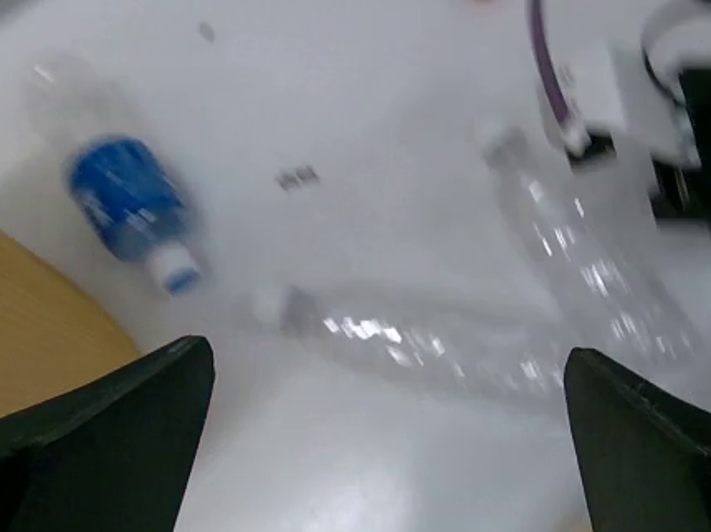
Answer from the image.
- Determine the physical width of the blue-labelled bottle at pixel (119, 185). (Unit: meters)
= 0.061
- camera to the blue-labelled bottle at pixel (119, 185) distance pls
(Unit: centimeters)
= 44.2
